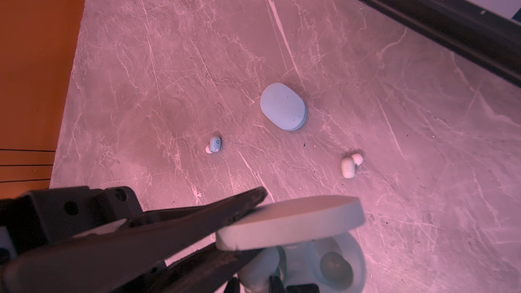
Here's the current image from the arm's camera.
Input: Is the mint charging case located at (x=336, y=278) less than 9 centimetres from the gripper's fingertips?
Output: yes
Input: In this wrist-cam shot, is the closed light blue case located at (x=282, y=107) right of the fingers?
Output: yes
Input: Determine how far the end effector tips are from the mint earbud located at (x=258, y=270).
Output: roughly 0.9 centimetres
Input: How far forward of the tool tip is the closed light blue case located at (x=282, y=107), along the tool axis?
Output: roughly 18.7 centimetres
